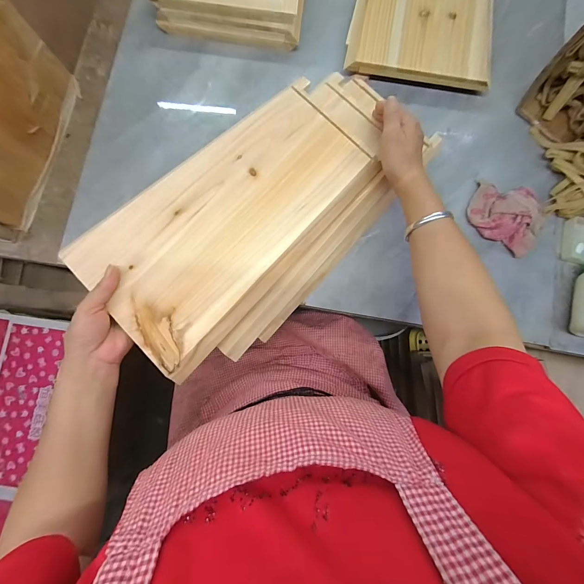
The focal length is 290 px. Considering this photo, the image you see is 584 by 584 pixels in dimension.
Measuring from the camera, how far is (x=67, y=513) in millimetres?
294

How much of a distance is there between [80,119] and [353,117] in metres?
0.479

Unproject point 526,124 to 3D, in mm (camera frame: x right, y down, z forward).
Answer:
(408, -291, 497)

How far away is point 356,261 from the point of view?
471 millimetres

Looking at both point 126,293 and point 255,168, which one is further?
point 255,168

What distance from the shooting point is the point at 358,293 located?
0.462 meters

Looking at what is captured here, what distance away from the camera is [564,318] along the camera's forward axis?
45.2 centimetres

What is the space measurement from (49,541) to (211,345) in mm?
222

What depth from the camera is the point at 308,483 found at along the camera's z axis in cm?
21.0

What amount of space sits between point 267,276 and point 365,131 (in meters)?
0.275

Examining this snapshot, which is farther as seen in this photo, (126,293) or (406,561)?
(126,293)

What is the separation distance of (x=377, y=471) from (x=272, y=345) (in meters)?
0.389

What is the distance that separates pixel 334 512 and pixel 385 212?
418 mm

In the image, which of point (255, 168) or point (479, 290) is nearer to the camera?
point (479, 290)

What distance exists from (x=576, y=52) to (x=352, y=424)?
2.101ft

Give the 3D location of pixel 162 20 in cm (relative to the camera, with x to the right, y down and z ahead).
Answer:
(-22.4, -46.9, 49.4)

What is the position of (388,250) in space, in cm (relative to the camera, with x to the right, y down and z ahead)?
(16.0, -6.9, 47.4)

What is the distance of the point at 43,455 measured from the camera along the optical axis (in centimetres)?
30.6

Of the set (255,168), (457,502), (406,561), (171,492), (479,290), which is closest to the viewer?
(406,561)

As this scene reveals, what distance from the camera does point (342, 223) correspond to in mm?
442

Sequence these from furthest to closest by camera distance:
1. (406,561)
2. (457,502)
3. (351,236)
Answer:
(351,236), (457,502), (406,561)

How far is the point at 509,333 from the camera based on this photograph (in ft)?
0.928

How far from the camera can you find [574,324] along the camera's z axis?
44.7cm
